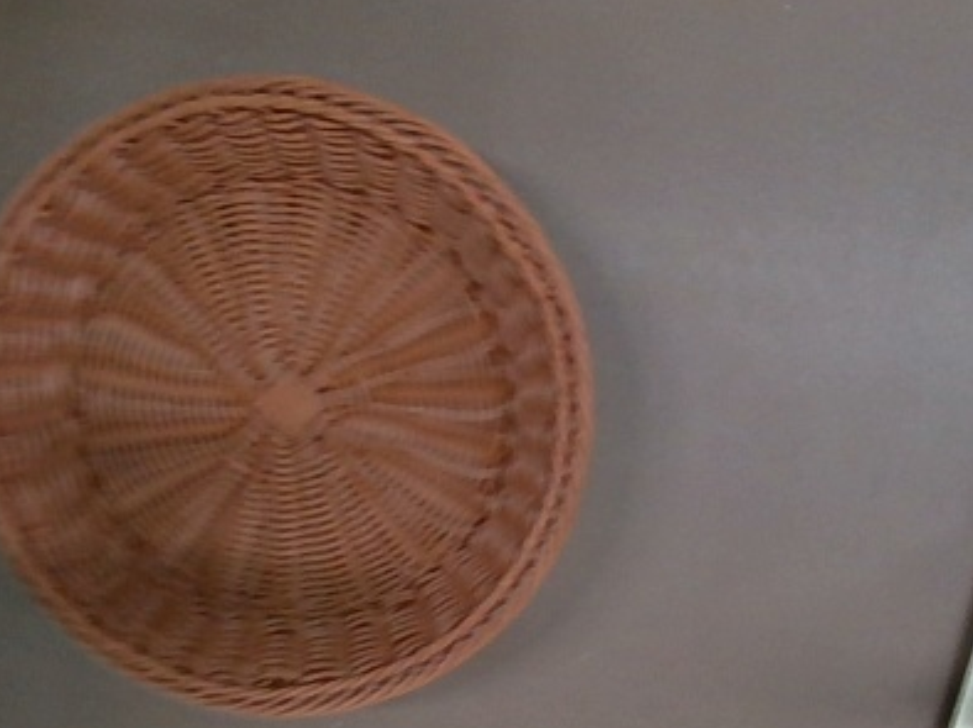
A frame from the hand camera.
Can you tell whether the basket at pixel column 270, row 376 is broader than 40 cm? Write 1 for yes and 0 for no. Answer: 0
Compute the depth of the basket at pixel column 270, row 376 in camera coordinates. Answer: 48.0 cm
